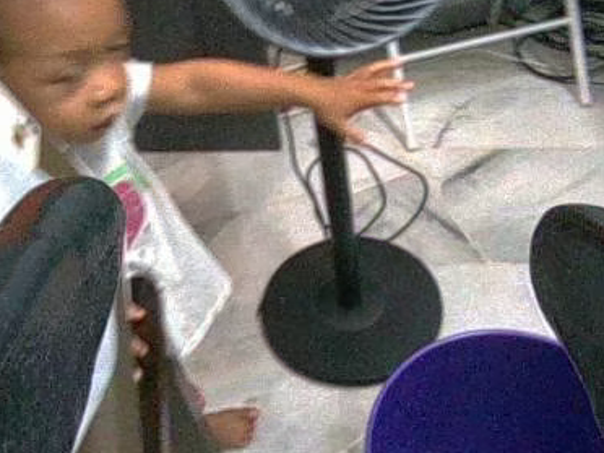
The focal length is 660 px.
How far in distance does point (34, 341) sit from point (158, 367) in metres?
0.511

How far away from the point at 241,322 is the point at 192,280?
1.308 feet

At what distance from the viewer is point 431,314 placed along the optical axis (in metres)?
1.060

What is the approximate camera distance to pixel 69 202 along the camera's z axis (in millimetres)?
85

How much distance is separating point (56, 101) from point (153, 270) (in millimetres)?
241

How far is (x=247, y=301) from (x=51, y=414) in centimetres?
107.1

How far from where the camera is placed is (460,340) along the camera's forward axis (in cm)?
69.7

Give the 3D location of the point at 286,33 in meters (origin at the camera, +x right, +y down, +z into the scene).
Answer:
(-0.014, -0.181, 0.610)

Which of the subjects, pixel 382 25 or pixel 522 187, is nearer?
pixel 382 25

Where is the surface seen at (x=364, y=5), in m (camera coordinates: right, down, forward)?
(0.059, -0.206, 0.606)

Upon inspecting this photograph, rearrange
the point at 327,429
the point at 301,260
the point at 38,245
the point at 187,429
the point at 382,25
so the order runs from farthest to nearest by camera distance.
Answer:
1. the point at 301,260
2. the point at 327,429
3. the point at 187,429
4. the point at 382,25
5. the point at 38,245

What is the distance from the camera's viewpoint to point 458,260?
3.785 ft

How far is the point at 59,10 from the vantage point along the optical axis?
422mm

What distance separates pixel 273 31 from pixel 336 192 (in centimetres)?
33.6

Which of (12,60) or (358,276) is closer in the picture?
(12,60)

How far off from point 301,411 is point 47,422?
3.114ft

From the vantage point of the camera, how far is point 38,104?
44.9 cm

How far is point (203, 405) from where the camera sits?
39.75 inches

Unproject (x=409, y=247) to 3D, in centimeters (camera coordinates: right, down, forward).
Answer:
(19.2, 3.7, 118.4)

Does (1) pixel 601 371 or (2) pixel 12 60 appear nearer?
(1) pixel 601 371

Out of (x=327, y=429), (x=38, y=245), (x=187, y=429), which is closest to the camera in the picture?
(x=38, y=245)

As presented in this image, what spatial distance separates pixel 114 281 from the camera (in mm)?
100

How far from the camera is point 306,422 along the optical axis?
0.979m
